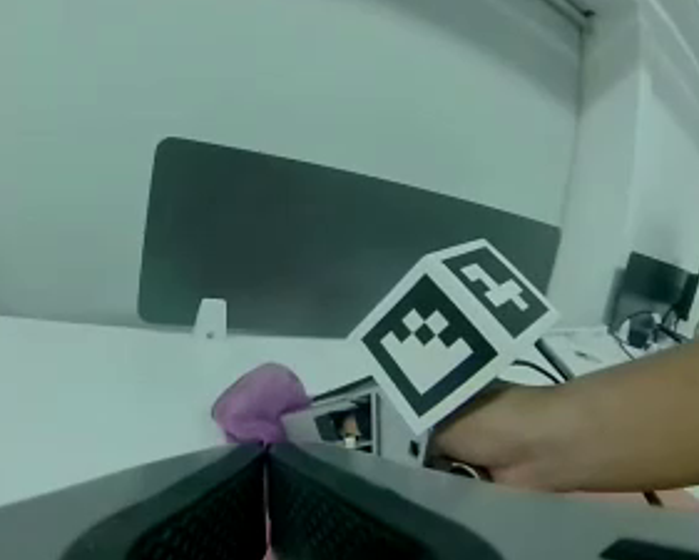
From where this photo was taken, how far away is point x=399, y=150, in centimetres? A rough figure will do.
86 cm.
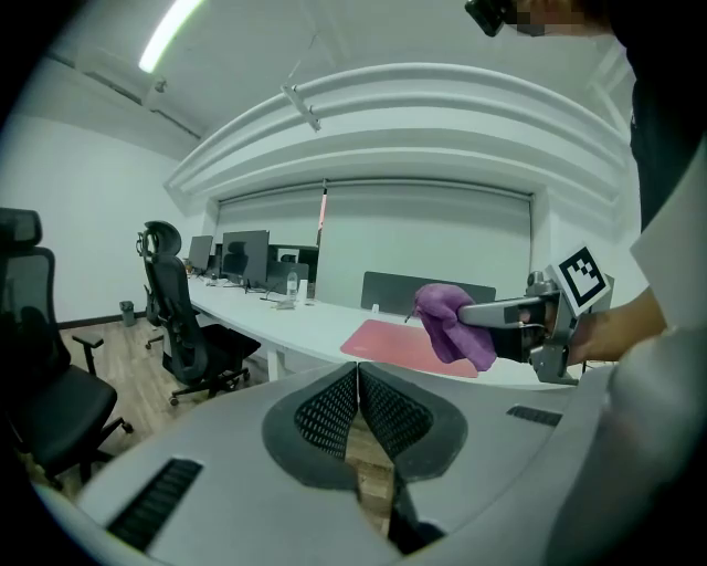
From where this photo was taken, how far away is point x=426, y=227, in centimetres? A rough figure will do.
115 cm.
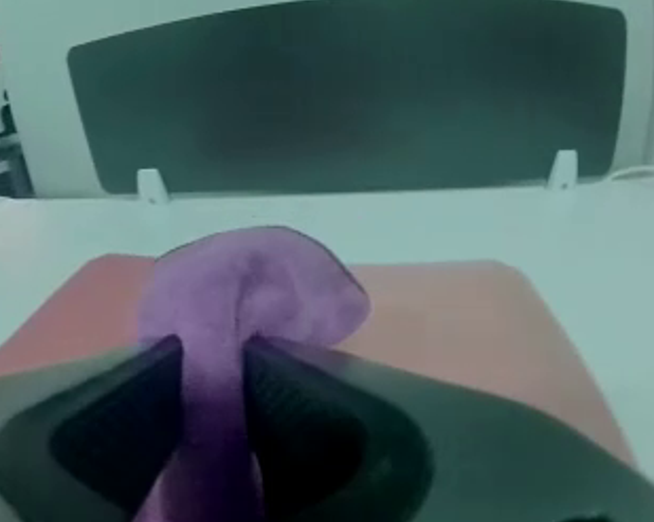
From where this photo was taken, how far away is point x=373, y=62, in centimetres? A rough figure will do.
33 cm.
